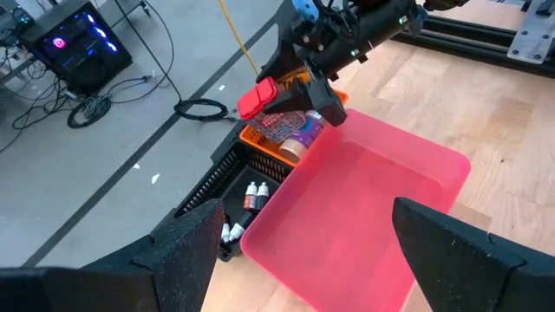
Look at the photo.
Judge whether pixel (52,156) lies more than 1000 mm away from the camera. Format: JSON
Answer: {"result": true}
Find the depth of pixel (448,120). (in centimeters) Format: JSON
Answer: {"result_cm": 44.7}
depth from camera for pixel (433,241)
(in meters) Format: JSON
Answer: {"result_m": 0.081}
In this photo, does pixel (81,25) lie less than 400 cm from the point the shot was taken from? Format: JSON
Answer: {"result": true}
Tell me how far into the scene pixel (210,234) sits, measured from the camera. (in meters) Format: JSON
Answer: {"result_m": 0.091}
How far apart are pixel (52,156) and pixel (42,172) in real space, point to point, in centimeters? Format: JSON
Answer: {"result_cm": 11.6}
